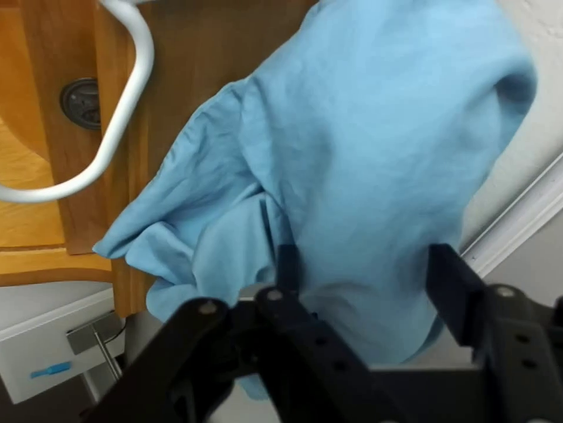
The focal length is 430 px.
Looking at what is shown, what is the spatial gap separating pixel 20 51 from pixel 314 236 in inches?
18.07

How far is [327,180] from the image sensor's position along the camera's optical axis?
15.4 cm

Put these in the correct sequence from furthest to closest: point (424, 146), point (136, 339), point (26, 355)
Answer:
point (136, 339) → point (26, 355) → point (424, 146)

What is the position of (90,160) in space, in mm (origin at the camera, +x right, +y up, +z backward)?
(-119, 32, -269)

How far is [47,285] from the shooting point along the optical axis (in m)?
1.218

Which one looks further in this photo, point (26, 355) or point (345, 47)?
point (26, 355)

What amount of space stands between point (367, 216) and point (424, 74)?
5.2cm

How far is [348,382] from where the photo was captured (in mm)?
81

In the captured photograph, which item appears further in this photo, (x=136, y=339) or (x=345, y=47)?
(x=136, y=339)

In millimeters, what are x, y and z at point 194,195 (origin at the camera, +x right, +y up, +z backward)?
(-50, 9, -249)

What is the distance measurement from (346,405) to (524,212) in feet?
0.953

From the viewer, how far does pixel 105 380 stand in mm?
1939

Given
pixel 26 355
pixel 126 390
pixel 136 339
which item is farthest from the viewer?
pixel 136 339

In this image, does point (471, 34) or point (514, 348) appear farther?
point (471, 34)

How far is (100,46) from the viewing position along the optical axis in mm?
188

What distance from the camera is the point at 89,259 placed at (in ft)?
1.103

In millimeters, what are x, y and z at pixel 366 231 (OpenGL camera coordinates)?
(31, -7, -153)

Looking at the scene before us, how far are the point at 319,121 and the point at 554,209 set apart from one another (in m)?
0.234

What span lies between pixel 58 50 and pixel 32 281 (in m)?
0.197

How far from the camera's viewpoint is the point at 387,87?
14.5 centimetres

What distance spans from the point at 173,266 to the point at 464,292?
6.33 inches

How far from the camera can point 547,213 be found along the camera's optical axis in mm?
304

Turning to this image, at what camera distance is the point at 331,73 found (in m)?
0.150
